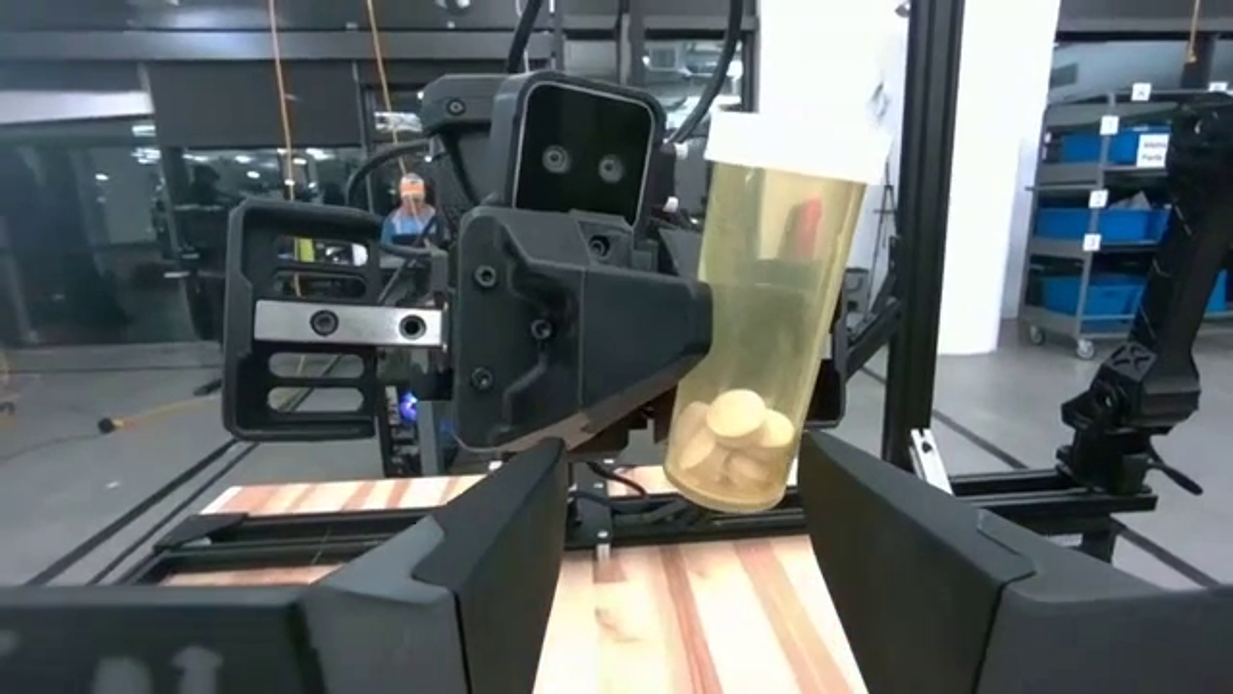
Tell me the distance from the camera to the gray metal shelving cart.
I'd estimate 171.8 inches.

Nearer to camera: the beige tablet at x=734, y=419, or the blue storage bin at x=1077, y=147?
The beige tablet, I think.

